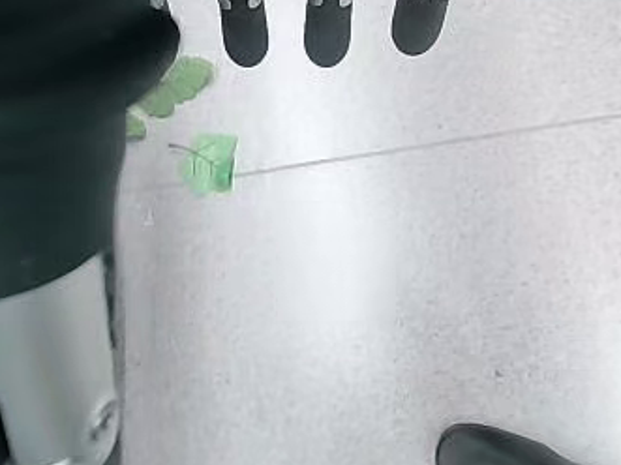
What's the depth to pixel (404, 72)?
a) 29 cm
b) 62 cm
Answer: b
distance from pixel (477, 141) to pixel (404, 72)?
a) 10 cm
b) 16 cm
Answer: a
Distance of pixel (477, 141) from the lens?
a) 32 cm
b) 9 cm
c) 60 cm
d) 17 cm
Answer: c
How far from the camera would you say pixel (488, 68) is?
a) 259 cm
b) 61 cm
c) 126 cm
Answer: b
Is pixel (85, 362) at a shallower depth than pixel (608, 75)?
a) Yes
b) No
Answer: a
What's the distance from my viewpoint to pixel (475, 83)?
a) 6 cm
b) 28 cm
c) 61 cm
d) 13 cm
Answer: c
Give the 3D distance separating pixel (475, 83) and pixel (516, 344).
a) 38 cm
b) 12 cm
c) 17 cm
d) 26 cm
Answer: d
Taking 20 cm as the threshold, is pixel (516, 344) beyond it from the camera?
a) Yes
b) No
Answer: a
